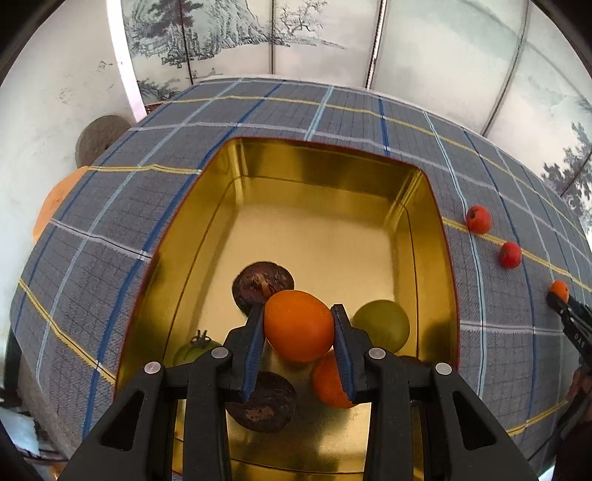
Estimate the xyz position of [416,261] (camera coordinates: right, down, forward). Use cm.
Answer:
(9.7, 0.9, 16.6)

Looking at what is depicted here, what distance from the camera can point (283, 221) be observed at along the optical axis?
191 millimetres

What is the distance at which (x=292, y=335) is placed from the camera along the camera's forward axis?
0.331 ft

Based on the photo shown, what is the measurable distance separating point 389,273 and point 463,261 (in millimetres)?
90

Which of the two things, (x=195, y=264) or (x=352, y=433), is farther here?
(x=195, y=264)

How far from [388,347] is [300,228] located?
115 mm

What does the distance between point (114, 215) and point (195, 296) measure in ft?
0.501

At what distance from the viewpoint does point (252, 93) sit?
35.1 cm

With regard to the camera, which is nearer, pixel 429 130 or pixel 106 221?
pixel 106 221

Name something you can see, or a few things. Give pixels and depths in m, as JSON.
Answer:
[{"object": "orange fruit", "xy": [298, 329], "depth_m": 0.101}, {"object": "open gold tin", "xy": [325, 155], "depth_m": 0.181}]

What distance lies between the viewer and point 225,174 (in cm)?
18.6

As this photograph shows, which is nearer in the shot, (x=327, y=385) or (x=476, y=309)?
(x=327, y=385)

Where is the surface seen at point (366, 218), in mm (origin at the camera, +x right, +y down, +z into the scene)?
(63, -29, 197)

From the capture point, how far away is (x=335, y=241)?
0.602ft

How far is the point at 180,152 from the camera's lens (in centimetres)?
24.6

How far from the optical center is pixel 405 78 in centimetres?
55.3

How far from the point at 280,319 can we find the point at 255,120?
29.3 cm

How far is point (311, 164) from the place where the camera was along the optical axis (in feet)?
0.629
